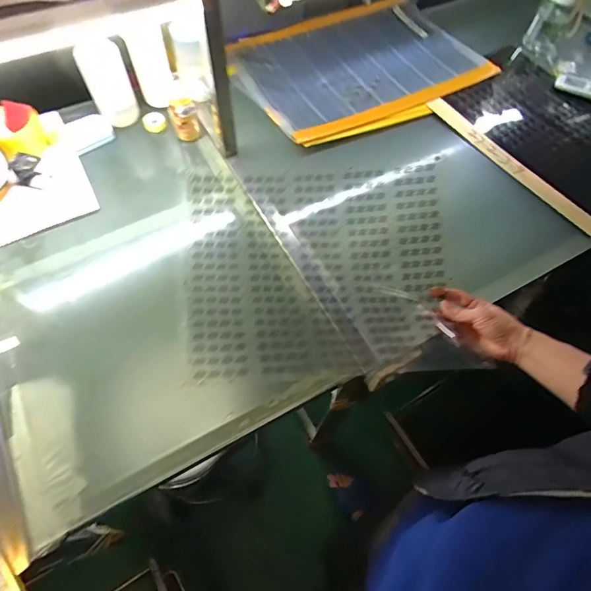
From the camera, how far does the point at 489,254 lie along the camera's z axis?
2.394 ft

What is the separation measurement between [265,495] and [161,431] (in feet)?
2.554

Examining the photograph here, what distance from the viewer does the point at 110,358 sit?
23.22 inches

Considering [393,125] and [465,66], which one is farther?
[465,66]

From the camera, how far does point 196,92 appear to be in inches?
32.98

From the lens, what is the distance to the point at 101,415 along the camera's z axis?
1.880 ft

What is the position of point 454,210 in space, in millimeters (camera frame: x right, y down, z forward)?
(275, -146, 684)

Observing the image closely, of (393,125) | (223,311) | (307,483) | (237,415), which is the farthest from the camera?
(307,483)

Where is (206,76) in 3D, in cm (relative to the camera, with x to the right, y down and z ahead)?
(-15.4, -38.1, 68.8)

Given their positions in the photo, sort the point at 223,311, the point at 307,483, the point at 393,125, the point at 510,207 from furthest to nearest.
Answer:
the point at 307,483 > the point at 393,125 > the point at 510,207 > the point at 223,311

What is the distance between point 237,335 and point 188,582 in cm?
100.8

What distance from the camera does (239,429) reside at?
22.41 inches

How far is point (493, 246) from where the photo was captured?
716 millimetres

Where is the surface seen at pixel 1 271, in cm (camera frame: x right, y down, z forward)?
(-49.4, -4.0, 66.6)

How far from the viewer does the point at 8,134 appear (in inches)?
29.19

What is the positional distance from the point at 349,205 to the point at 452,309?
8.56 inches

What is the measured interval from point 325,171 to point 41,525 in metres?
0.788

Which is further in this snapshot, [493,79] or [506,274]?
[493,79]

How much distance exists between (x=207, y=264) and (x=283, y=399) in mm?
223

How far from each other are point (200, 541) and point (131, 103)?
1.166m

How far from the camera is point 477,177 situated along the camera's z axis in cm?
68.3

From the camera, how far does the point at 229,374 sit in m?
0.445

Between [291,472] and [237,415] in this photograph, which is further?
[291,472]
